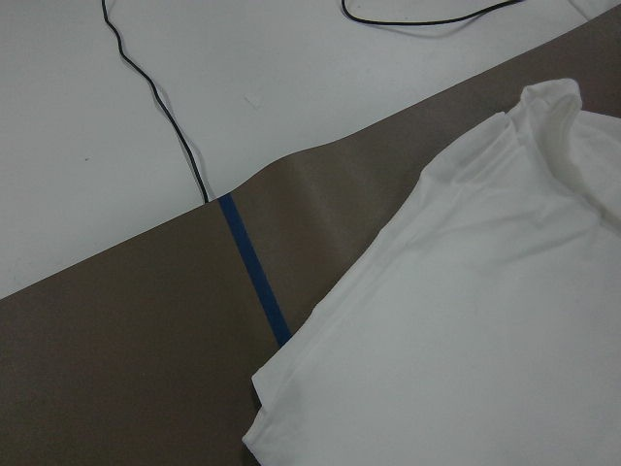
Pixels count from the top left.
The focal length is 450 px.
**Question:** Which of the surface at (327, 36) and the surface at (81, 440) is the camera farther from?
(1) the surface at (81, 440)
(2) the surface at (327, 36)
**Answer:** 2

